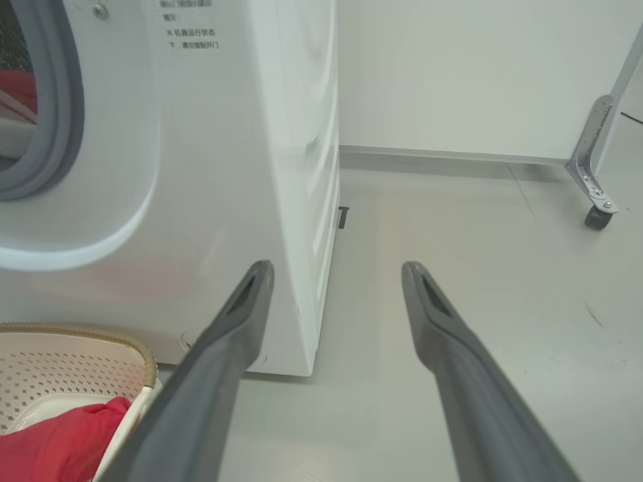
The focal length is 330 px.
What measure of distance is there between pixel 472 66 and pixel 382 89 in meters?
0.19

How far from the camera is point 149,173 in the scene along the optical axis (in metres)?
0.27

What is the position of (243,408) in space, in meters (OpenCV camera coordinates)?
(-0.106, 0.227, 0.426)

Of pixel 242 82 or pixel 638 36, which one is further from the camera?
pixel 638 36

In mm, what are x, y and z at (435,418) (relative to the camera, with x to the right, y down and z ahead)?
(147, 229, 401)

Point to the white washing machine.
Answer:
[218, 167]

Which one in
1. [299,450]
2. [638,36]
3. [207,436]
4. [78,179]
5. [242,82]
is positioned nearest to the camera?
[207,436]

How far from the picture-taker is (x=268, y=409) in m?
0.42

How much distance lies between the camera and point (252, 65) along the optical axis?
20.2cm

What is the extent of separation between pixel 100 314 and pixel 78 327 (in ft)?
0.10

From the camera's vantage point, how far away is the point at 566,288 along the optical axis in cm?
55.8

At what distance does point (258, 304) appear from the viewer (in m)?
0.09

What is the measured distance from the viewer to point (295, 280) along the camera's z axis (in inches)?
12.52

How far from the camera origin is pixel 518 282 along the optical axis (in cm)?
57.8

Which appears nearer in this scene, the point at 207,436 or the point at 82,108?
the point at 207,436

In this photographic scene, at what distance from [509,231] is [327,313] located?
0.44 metres

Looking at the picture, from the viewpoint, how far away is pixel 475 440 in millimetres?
57

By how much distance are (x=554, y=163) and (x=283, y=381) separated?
79.0 cm
